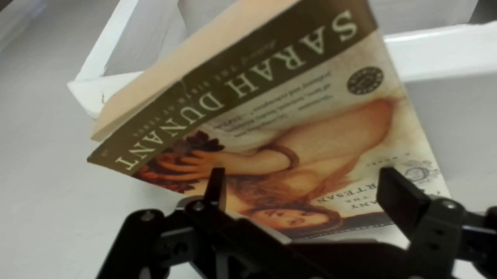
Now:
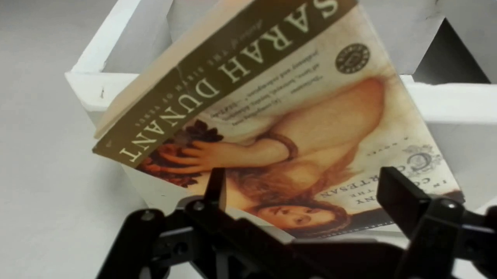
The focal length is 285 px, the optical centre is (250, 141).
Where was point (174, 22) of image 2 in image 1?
[189, 16]
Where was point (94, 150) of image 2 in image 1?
[88, 159]
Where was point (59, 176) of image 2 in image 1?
[104, 181]
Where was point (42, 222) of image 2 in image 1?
[93, 226]
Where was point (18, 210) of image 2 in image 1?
[72, 216]
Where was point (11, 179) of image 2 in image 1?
[65, 188]
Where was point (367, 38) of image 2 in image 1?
moved
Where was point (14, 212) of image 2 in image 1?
[69, 218]
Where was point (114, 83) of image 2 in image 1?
[112, 87]
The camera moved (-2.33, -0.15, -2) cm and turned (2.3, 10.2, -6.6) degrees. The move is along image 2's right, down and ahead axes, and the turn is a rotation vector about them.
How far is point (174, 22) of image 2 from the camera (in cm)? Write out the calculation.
Same point in image 1: (189, 16)
Lens distortion: small
Corrected for the turn = (189, 16) rotated by (-2.3, -10.2, 6.6) degrees = (150, 14)
Parallax in x = 150 − 174 = -24 px
Pixels from centre = 150 − 250 = -100 px
Depth = (focal length × move right − pixels from centre × move ahead) ÷ parallax = (285 × (-2.33) − (-100) × (-2)) ÷ (-24) = (-664.05 − 200) ÷ (-24) = -864.05 ÷ (-24) = 36.0 cm
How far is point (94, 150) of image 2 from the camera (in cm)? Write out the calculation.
Same point in image 1: (88, 159)
Lens distortion: small
Corrected for the turn = (88, 159) rotated by (-2.3, -10.2, 6.6) degrees = (10, 149)
Parallax in x = 10 − 94 = -84 px
Pixels from centre = 10 − 250 = -240 px
Depth = (focal length × move right − pixels from centre × move ahead) ÷ parallax = (285 × (-2.33) − (-240) × (-2)) ÷ (-84) = (-664.05 − 480) ÷ (-84) = -1144.05 ÷ (-84) = 13.6 cm
